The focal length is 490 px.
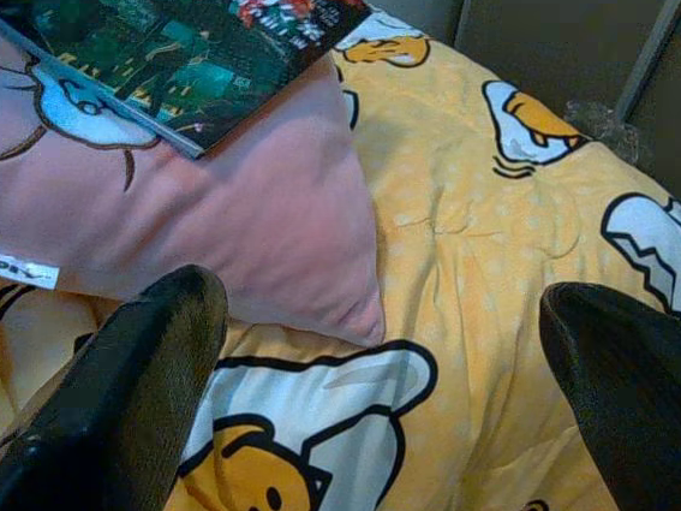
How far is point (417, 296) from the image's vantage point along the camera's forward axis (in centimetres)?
32.0

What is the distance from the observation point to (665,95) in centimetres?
99.9

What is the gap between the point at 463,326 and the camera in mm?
323

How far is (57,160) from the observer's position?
0.21 meters

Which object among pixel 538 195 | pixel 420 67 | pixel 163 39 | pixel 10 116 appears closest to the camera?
pixel 10 116

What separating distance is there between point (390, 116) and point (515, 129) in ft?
0.42

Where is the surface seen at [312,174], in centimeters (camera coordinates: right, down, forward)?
(-1.5, -4.3, 25.5)

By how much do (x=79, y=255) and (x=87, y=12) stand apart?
4.67 inches

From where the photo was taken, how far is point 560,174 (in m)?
0.43

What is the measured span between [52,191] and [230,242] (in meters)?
0.08

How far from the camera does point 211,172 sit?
23.9 cm

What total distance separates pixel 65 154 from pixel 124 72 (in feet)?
0.17

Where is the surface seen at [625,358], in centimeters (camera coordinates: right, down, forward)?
(4.4, 1.6, 7.4)

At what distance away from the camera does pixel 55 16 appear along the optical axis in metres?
0.23

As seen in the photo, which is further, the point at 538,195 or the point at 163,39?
the point at 538,195

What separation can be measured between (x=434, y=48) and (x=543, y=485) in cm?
51.9

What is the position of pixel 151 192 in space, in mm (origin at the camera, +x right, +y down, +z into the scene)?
(-89, -29, 228)

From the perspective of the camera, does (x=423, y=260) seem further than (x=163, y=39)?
Yes

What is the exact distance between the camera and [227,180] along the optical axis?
0.790ft

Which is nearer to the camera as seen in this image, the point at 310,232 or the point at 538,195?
the point at 310,232

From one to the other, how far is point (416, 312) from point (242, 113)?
164mm

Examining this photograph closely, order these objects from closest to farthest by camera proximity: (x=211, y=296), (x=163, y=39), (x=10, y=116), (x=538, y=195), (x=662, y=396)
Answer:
1. (x=662, y=396)
2. (x=211, y=296)
3. (x=10, y=116)
4. (x=163, y=39)
5. (x=538, y=195)

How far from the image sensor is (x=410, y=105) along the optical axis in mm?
480
